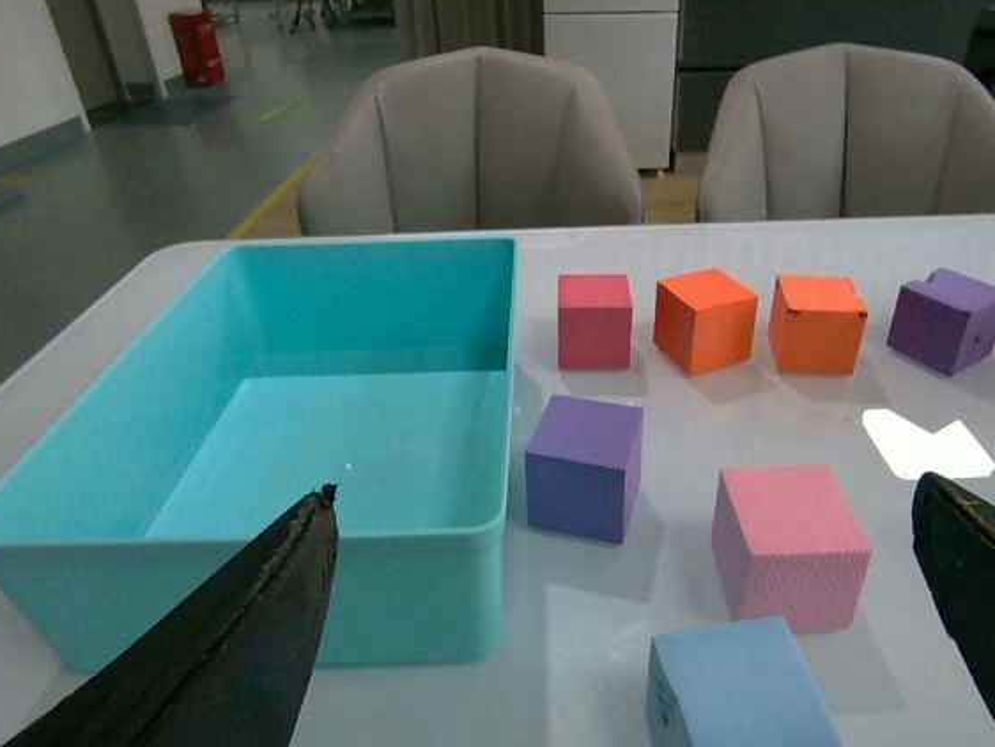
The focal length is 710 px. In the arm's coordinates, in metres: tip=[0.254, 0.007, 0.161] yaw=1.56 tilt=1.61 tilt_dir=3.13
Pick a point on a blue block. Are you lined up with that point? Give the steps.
Blue block: at (728, 684)
Going straight down, the gripper lands: below the picture
Offset right in the picture ≈ 0.069 m
Offset up in the picture ≈ 0.098 m
Picture right, in the arm's axes = (cos(yaw), sin(yaw)) = (cos(1.56), sin(1.56)) = (0.011, 1.000)
Picture up, in the arm's axes = (-sin(yaw), cos(yaw)) = (-1.000, 0.011)
Move = offset right × picture right + offset up × picture up = 0.069 × (0.011, 1.000) + 0.098 × (-1.000, 0.011) = (-0.097, 0.070) m
Goal = tip + move = (0.254, 0.007) + (-0.097, 0.070) = (0.157, 0.077) m
Length of the move = √((-0.097)² + 0.070²) = 0.120 m
Lined up (within 0.02 m)? 0.120 ≥ 0.02, so no
